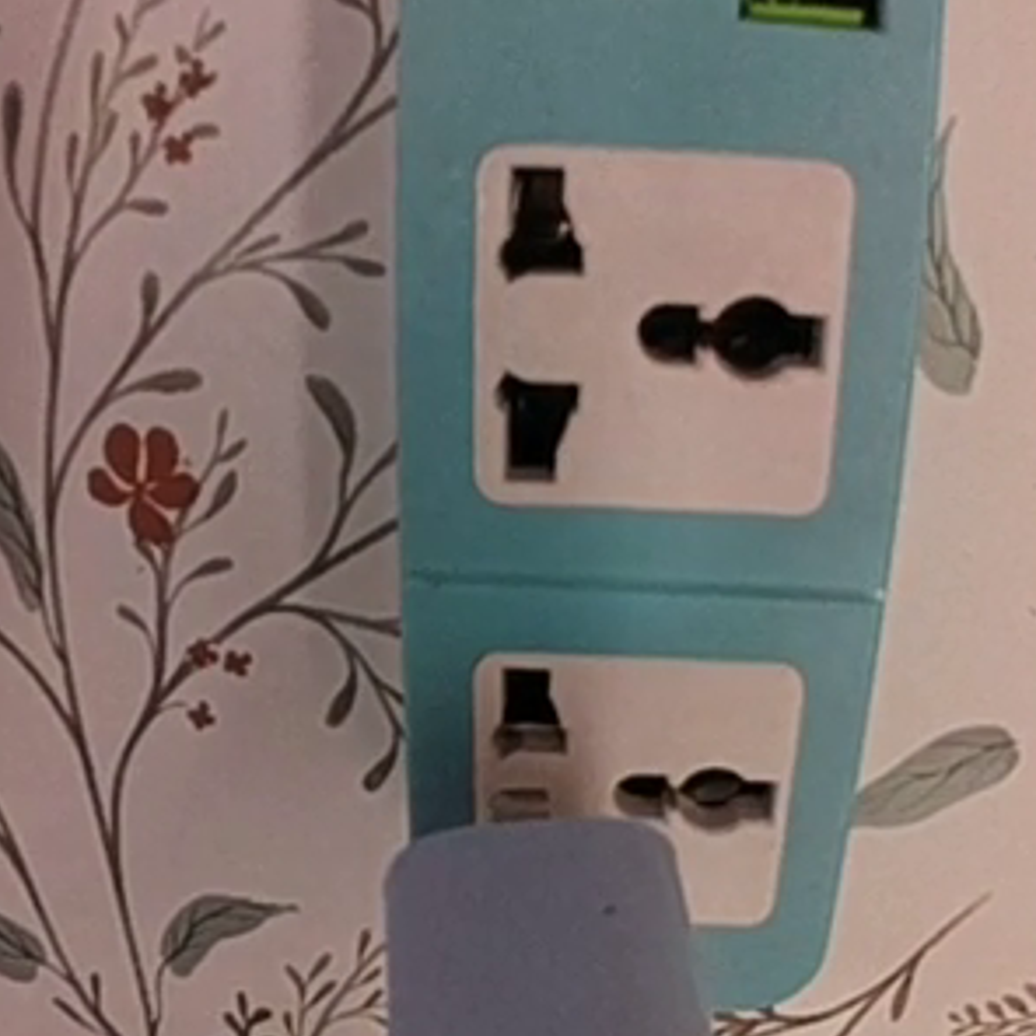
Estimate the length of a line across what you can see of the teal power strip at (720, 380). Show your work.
True size ≈ 4.8 cm
Edge pixels: (399, 374), (909, 384)
Apparent size = sqrt((909 - 399)^2 + (384 - 374)^2) = 510 px
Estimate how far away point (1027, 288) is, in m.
0.133
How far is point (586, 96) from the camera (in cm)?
9.8
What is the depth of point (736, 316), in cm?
10.6
